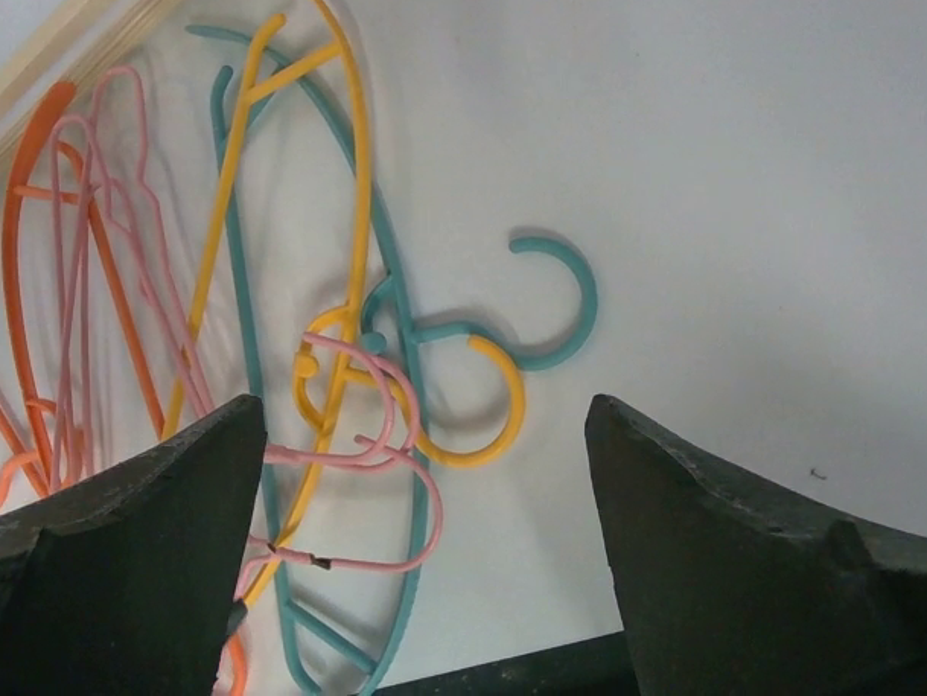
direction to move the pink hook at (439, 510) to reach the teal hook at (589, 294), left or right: right
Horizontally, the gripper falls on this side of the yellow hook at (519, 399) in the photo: left
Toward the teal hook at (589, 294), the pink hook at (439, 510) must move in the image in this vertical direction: up.
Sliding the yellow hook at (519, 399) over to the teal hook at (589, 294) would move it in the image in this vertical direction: up.
